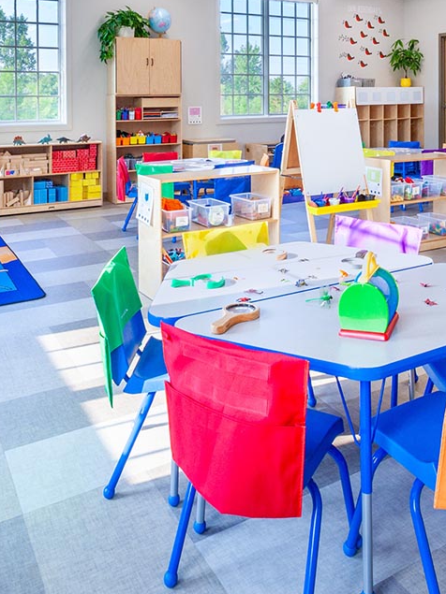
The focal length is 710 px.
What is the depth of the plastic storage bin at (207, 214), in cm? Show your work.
Endpoints: (190, 212), (231, 212)
True size ≈ 31.9 cm
Size in the image = 231 − 190 = 41 px
Distance = focal length × true size / size in the image = 710 × 31.9 / 41 = 552.4 cm
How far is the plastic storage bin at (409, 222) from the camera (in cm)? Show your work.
Endpoints: (393, 217), (430, 231)
True size ≈ 42.2 cm
Size in the image = √((430 − 393)² + (231 − 217)²) = 40 px
Distance = focal length × true size / size in the image = 710 × 42.2 / 40 = 749.1 cm
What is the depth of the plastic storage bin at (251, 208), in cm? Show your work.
Endpoints: (231, 206), (272, 206)
True size ≈ 33.0 cm
Size in the image = 272 − 231 = 41 px
Distance = focal length × true size / size in the image = 710 × 33.0 / 41 = 571.5 cm
